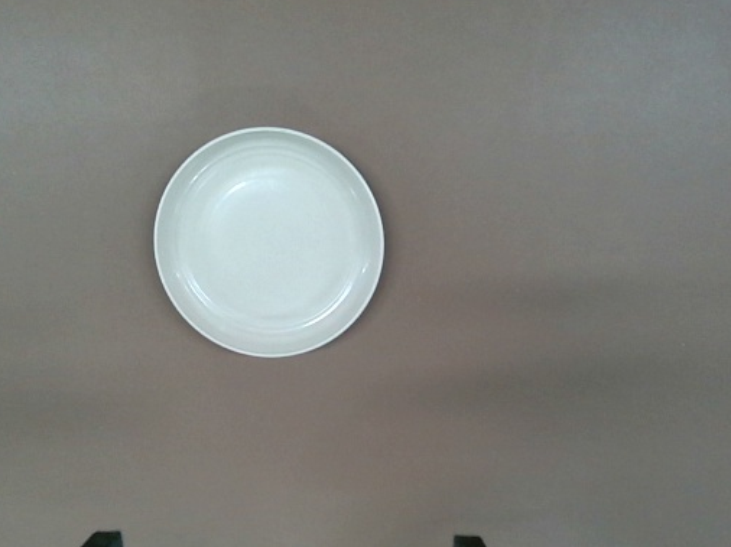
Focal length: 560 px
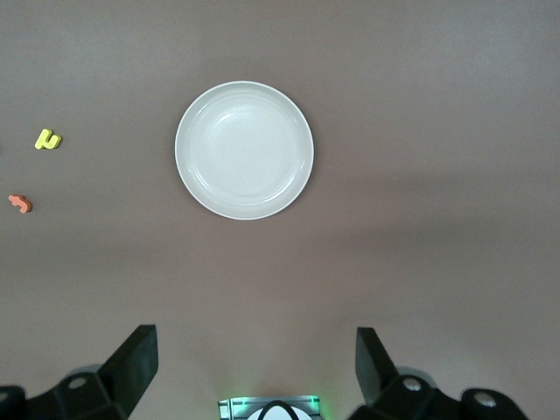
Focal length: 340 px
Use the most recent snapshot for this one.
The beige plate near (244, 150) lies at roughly 50.5 centimeters from the camera.
